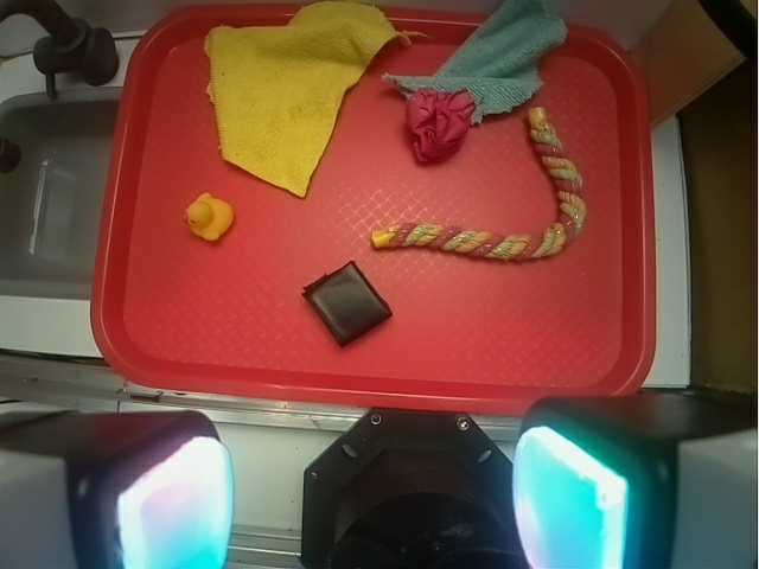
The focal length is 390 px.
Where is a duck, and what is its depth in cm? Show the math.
Location: (209, 216)
Endpoints: (193, 233), (224, 202)
Apparent span = sqrt((224 - 193)^2 + (233 - 202)^2) = 44 px
True span ≈ 3.2 cm
Distance from the camera = focal length * true span / apparent span = 390 * 3.2 / 44 = 28.4 cm
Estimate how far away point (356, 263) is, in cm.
29.6
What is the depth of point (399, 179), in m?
0.301
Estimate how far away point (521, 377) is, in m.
0.286
